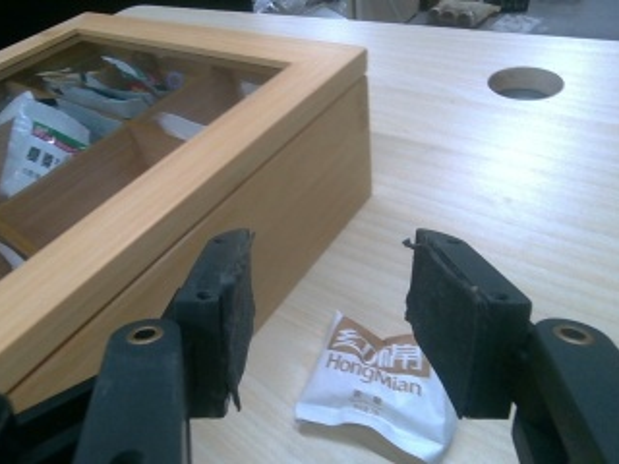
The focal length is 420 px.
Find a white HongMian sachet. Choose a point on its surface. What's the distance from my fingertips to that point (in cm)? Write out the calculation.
Where the fingertips would meet: pixel (326, 256), depth ~ 11.2 cm
White HongMian sachet: pixel (376, 381), depth ~ 15.4 cm
Forward = object depth - fingertip depth = 15.4 - 11.2 = 4.2 cm
Right of the fingertips ~ 2.2 cm
Down from the fingertips ~ 4.8 cm
Straight-line distance = sqrt(forward**2 + right**2 + down**2) = sqrt(4.2**2 + 2.2**2 + 4.8**2) = 6.7 cm
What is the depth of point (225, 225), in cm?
15.0
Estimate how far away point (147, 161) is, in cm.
20.3
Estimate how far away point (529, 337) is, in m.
0.07
